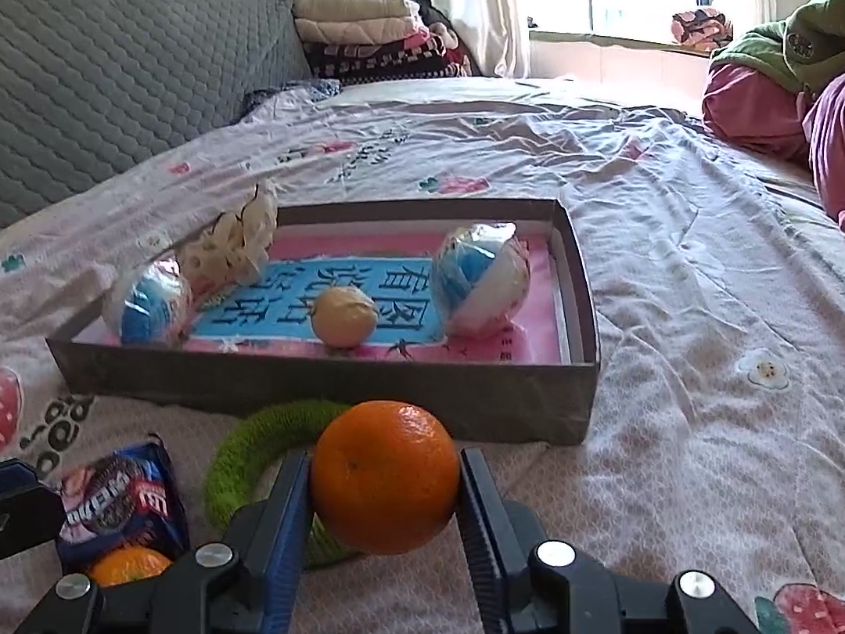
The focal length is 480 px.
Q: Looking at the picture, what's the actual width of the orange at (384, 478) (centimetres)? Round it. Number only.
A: 4
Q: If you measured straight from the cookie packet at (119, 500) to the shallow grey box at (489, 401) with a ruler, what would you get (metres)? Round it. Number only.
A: 0.15
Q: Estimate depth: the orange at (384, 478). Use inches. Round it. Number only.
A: 4
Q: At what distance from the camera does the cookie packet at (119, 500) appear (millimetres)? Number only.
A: 159
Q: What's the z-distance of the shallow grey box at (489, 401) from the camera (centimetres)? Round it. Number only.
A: 18
